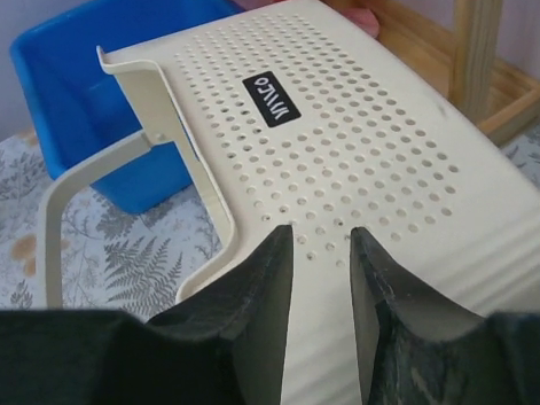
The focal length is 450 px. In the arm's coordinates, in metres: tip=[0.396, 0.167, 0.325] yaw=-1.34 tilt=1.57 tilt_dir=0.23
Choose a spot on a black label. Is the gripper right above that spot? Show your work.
Black label: at (276, 107)
Where the gripper would land: (344, 312)
Gap right in the image: about -0.038 m
Gap up in the image: about 0.133 m
Image right, in the arm's axes = (cos(yaw), sin(yaw)) = (cos(-1.34), sin(-1.34)) = (0.229, -0.973)
Image up, in the arm's axes = (-sin(yaw), cos(yaw)) = (0.973, 0.229)
Move = gap right * image right + gap up * image up = -0.038 * (0.229, -0.973) + 0.133 * (0.973, 0.229) = (0.121, 0.067) m
Target = tip + move = (0.396, 0.167) + (0.121, 0.067) = (0.517, 0.234) m
Distance to move = sqrt(0.121^2 + 0.067^2) = 0.138 m
Lined up (within 0.02 m)? 0.138 >= 0.02, so no
